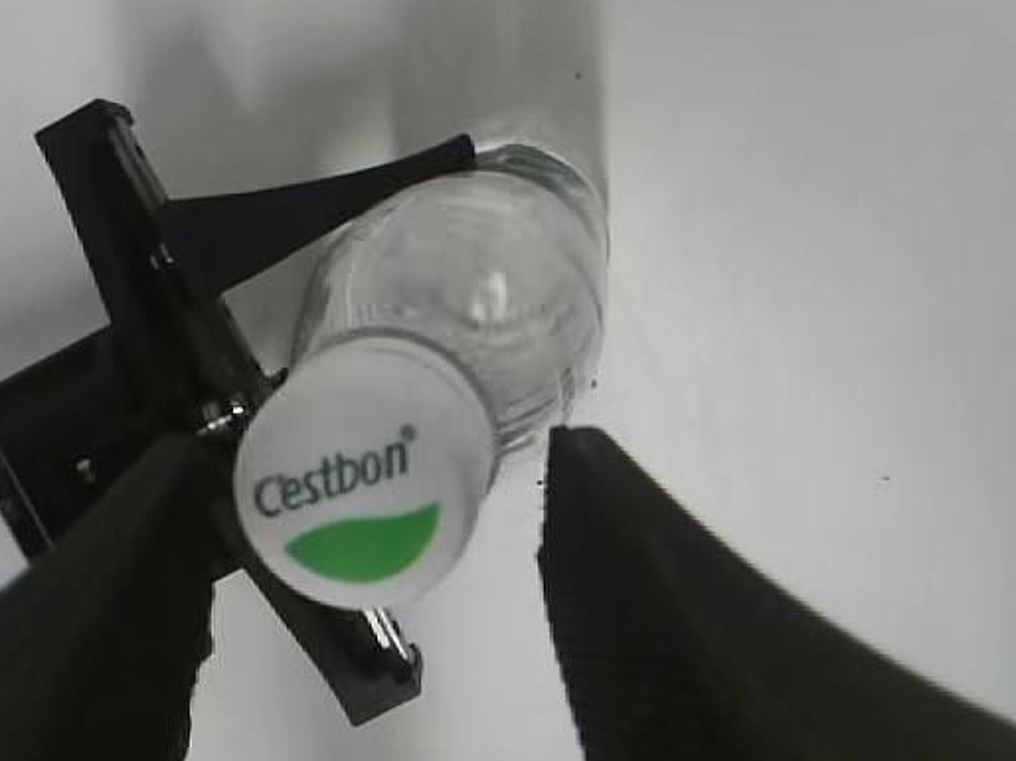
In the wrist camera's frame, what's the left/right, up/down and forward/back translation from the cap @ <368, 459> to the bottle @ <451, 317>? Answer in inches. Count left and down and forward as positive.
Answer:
[-0.5, -0.7, 1.4]
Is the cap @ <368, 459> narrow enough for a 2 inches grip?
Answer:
Yes.
